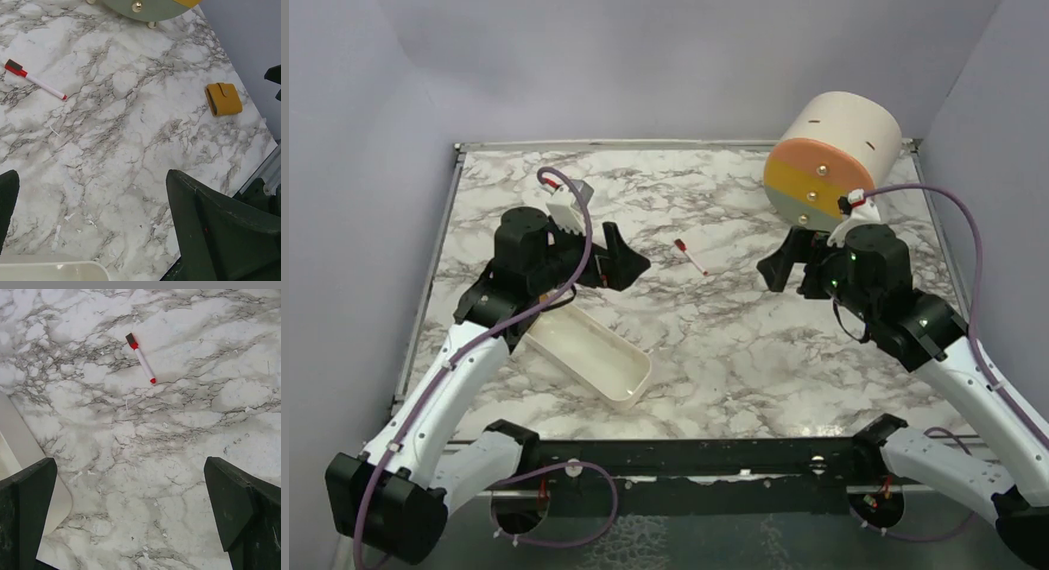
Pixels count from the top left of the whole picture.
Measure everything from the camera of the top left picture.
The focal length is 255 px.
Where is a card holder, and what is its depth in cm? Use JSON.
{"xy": [224, 98], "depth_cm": 61.8}
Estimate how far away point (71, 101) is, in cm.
43.2
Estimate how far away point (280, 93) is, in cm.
23.7
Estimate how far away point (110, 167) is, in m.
0.434
